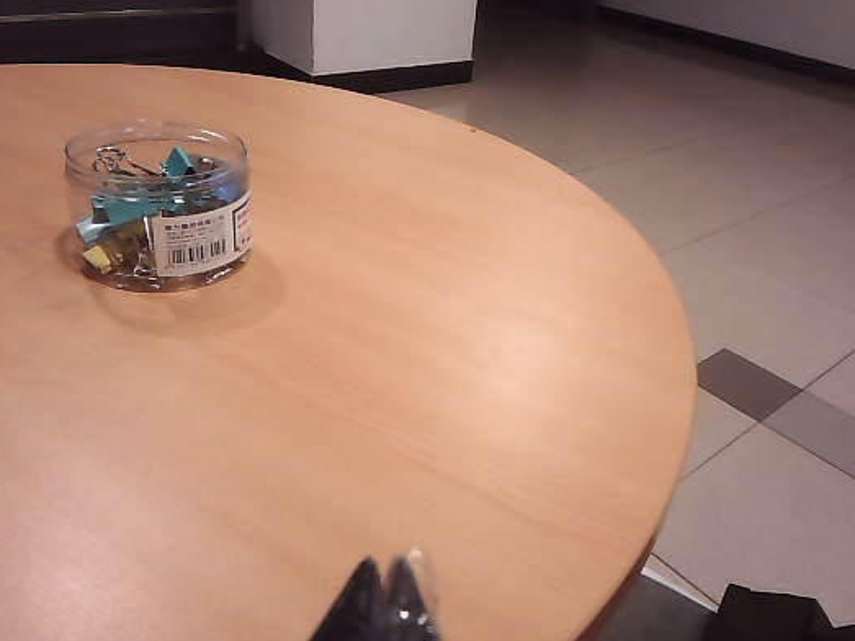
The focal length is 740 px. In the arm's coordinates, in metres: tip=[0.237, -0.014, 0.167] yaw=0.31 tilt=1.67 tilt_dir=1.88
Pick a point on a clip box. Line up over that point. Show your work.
Clip box: at (159, 208)
Where the gripper would land: below the picture
Gap right in the picture: about -0.150 m
Gap up in the picture: about 0.309 m
Picture right, in the arm's axes = (cos(yaw), sin(yaw)) = (cos(0.31), sin(0.31)) = (0.952, 0.305)
Picture up, in the arm's axes = (-sin(yaw), cos(yaw)) = (-0.305, 0.952)
Move = gap right * picture right + gap up * picture up = -0.150 * (0.952, 0.305) + 0.309 * (-0.305, 0.952) = (-0.237, 0.248) m
New position = tip + move = (0.237, -0.014) + (-0.237, 0.248) = (0.000, 0.234) m
Length of the move = sqrt((-0.237)^2 + 0.248^2) = 0.343 m
Already lined up (within 0.02 m)? 0.343 >= 0.02, so no
